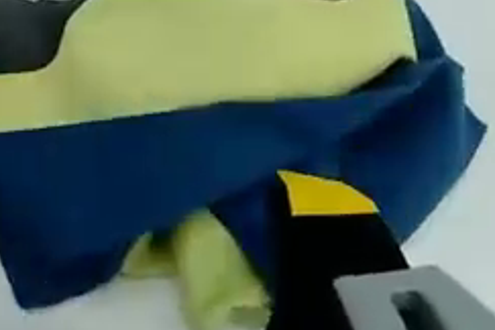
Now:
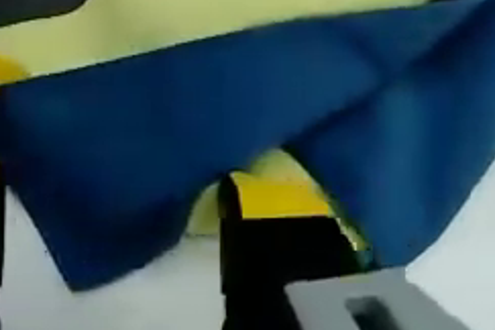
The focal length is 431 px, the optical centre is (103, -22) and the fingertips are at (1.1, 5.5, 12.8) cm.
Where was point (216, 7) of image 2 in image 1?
[166, 83]
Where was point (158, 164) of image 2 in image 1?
[101, 217]
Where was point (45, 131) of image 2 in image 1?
[7, 179]
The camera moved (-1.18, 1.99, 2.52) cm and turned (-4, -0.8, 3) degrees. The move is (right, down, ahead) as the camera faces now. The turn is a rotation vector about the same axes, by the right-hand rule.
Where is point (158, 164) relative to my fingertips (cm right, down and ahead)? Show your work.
In image 1: (101, 217)
Lens distortion: too large to triangulate
Depth by eye: about 11.9 cm
Right of the camera: about 1.7 cm
Down from the camera: about 5.5 cm
From the fingertips = (right, down, depth) - fingertips = (1.7, 5.5, 11.9) - (1.1, 5.5, 12.8) = (0.6, 0.0, -0.9) cm
Would closing now pinch that exact spot? yes
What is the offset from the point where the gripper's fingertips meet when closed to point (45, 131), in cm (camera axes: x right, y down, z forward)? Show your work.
In image 1: (7, 179)
Lens distortion: too large to triangulate
Depth by eye: about 13.5 cm
Right of the camera: about -1.9 cm
Down from the camera: about 5.1 cm
From the fingertips = (right, down, depth) - fingertips = (-1.9, 5.1, 13.5) - (1.1, 5.5, 12.8) = (-3.0, -0.4, 0.7) cm
Would closing now pinch that exact spot? maybe
